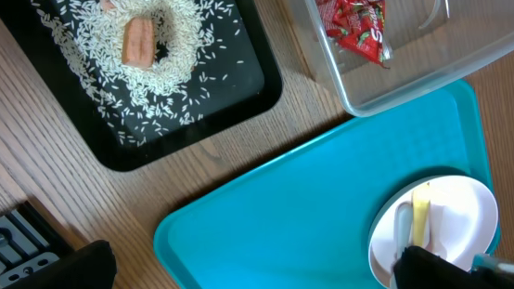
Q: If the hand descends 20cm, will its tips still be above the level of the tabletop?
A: yes
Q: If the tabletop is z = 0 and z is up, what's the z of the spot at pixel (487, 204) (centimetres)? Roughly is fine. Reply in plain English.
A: Its height is 2cm.
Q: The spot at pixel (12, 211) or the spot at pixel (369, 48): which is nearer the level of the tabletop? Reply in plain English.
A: The spot at pixel (12, 211) is lower.
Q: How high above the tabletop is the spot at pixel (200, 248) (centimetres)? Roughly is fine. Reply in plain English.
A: Its height is 0cm.
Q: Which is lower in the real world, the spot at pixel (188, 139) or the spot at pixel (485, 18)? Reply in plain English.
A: The spot at pixel (188, 139) is lower.
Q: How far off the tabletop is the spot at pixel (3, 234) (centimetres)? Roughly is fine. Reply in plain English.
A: It's 2cm up.
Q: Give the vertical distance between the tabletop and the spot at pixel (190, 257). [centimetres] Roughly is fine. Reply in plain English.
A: Its height is 0cm.
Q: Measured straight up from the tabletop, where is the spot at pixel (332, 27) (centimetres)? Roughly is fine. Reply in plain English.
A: It's 7cm up.
